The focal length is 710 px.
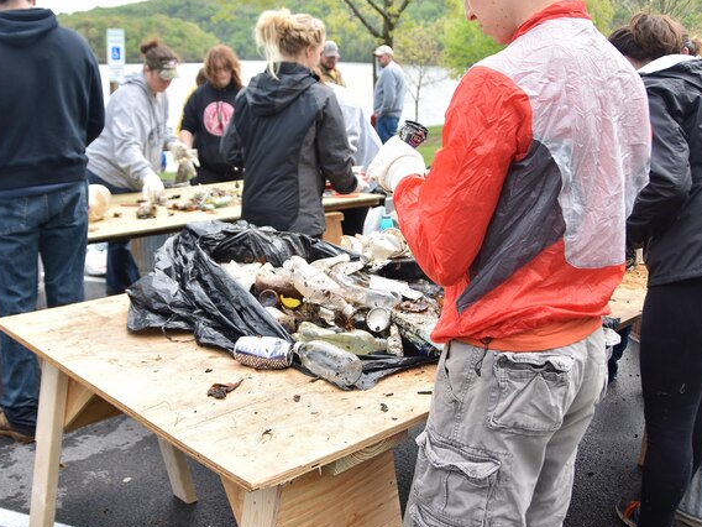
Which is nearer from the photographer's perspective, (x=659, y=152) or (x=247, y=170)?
(x=659, y=152)

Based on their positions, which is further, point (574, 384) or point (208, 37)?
point (208, 37)

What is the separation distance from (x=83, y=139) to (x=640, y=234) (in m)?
2.43

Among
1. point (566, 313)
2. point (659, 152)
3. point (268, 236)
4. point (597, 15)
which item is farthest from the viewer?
point (597, 15)

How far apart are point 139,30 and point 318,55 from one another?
2252 cm

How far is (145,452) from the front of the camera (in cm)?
327

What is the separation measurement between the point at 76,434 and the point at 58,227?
101 cm

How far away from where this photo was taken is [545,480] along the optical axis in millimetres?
1593

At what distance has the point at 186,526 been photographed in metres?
2.73

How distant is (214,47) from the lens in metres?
5.36

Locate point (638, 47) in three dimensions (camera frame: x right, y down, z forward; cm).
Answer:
(91, -68, 228)

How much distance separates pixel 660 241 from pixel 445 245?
41.7 inches

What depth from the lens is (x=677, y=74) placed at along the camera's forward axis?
2.06 m

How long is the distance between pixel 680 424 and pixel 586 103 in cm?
131

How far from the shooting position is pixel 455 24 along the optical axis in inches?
867

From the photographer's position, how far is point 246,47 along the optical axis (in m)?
18.9

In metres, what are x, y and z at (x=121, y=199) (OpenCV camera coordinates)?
(-1.54, -0.43, 4.68)

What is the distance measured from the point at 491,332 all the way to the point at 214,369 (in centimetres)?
88

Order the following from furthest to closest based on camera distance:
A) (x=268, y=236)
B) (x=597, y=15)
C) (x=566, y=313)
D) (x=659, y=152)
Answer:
(x=597, y=15)
(x=268, y=236)
(x=659, y=152)
(x=566, y=313)

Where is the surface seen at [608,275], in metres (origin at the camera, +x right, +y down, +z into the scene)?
(0.51, 0.02, 1.45)

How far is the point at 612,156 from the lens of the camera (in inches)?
53.1

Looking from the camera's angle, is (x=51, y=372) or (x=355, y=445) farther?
(x=51, y=372)

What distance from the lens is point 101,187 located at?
419 centimetres
